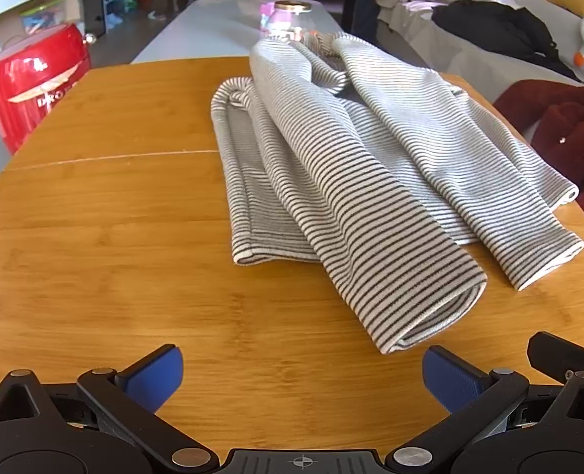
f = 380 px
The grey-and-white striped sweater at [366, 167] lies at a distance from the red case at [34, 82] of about 28in.
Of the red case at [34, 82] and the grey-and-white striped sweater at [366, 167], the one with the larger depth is the red case.
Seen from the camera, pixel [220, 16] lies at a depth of 47in.
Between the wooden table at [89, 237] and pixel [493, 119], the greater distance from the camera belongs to pixel [493, 119].
